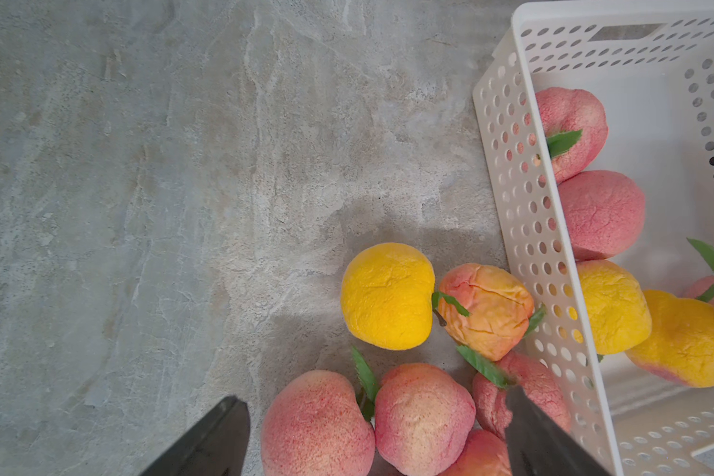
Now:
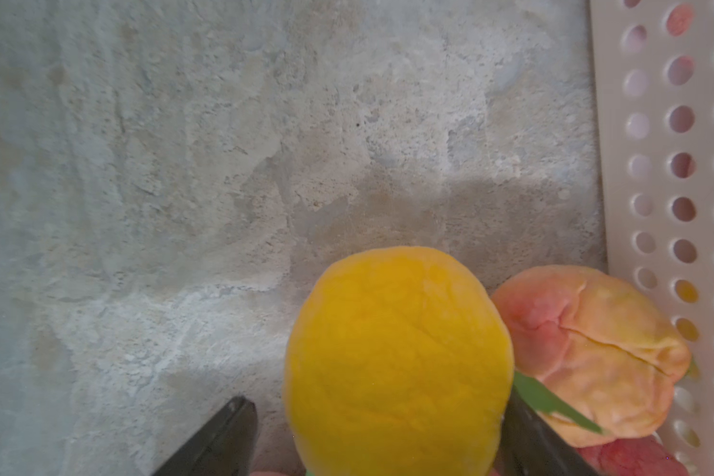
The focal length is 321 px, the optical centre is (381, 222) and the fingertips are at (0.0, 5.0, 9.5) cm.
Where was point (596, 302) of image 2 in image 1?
[484, 273]
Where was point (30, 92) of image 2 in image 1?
[241, 176]
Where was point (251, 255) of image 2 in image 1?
[324, 256]
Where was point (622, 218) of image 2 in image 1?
[510, 244]
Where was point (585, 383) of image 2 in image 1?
[483, 309]
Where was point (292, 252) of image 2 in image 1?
[344, 256]
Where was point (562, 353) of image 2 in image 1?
[471, 296]
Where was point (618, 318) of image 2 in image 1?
[494, 279]
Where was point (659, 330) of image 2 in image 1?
[513, 283]
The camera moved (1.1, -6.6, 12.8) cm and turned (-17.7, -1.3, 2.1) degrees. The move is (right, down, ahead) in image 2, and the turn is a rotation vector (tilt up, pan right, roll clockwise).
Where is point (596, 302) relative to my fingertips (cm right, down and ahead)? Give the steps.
In image 1: (484, 273)
Lens distortion: small
Corrected for the turn = (484, 273) rotated by (17.7, 1.3, -2.1) degrees = (492, 169)
Shift in y = 169 − 302 = -133 px
Pixels from centre = 169 − 222 = -53 px
Depth = (focal length × move down − pixels from centre × move ahead) / shift = (321 × (-6.6) − (-53) × 12.8) / (-133) = (-2118.6 − (-678.4)) / (-133) = -1440.2 / (-133) = 10.8 cm
Right of the camera ≈ 7.3 cm
Down from the camera ≈ 2.5 cm
From the fingertips = (right, down, depth) − fingertips = (7.3, 2.5, 10.8) − (0.0, 5.0, 9.5) = (7.3, -2.5, 1.3) cm
If I closed now, would that point be between the fingertips? no
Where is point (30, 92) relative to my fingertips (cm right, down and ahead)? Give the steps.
In image 1: (241, 176)
Lens distortion: small
Corrected for the turn = (241, 176) rotated by (17.7, 1.3, -2.1) degrees = (233, 73)
Shift in x = 233 − 30 = 203 px
Pixels from centre = 233 − 381 = -148 px
Depth = (focal length × move right − pixels from centre × move ahead) / shift = (321 × 1.1 − (-148) × 12.8) / 203 = (353.1 − (-1894.4)) / 203 = 2247.5 / 203 = 11.1 cm
Right of the camera ≈ -12.1 cm
Down from the camera ≈ -4.2 cm
From the fingertips = (right, down, depth) − fingertips = (-12.1, -4.2, 11.1) − (0.0, 5.0, 9.5) = (-12.1, -9.2, 1.6) cm
If I closed now, would that point be between the fingertips? no
